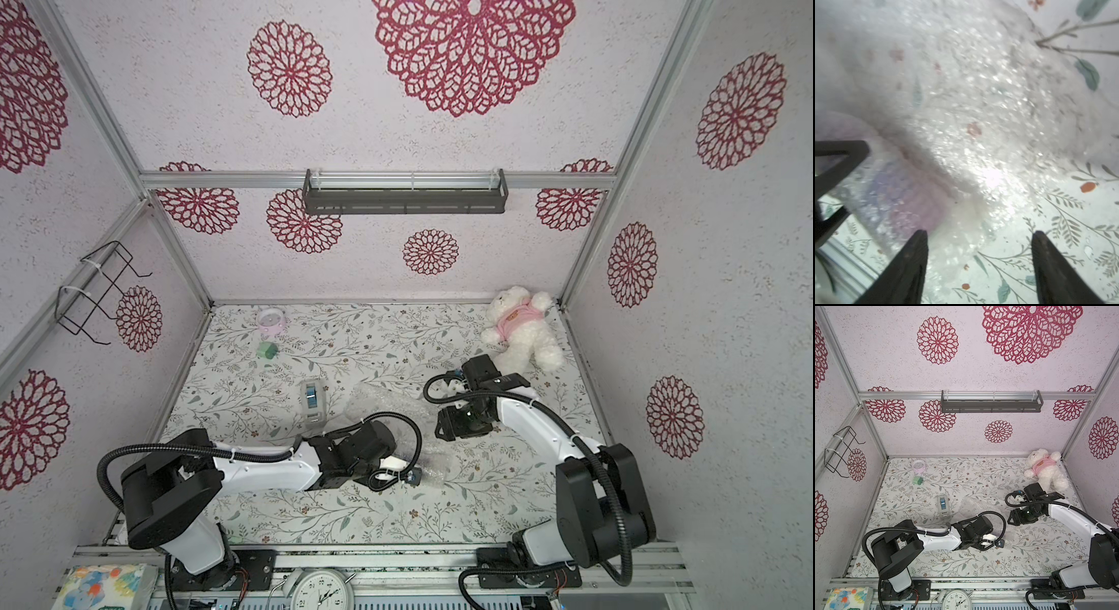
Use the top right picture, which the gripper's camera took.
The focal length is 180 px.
<question>gripper pushed 3 cm where it points... still short of the purple bottle near 904,198? Yes or no?</question>
<answer>yes</answer>
<question>How should I move — left/right, up/down — so the gripper aims at the wrap near 975,92? Roughly is fine.</question>
<answer>left by 1 cm; up by 5 cm</answer>
<question>How far to the side of the end effector does the purple bottle near 904,198 lie? Roughly is fine.</question>
<answer>left by 6 cm</answer>
<question>How far forward is the wrap near 975,92, measured from the fingertips along where the gripper points? Roughly is fine.</question>
<answer>9 cm</answer>
